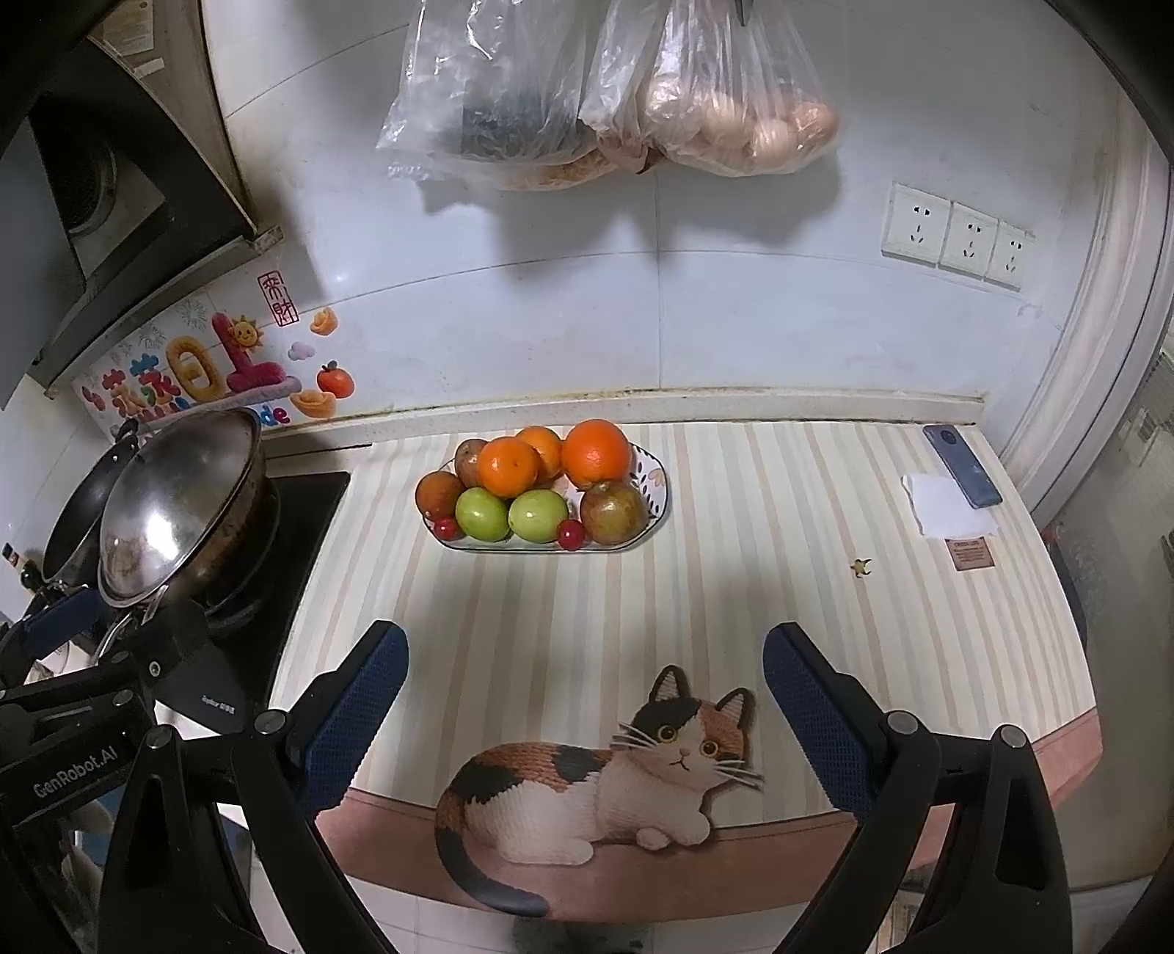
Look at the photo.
Operator: What's the depth of the phone in this frame?
A: 507 mm B: 357 mm
Robot: A
Operator: Estimate the brownish-red fruit seen at column 613, row 511's real width, not how big it looks in the image.
A: 60 mm B: 109 mm C: 33 mm
Robot: A
Operator: How wide must the gripper open to fit around the green fruit seen at column 536, row 514?
A: 197 mm B: 108 mm C: 59 mm
Robot: C
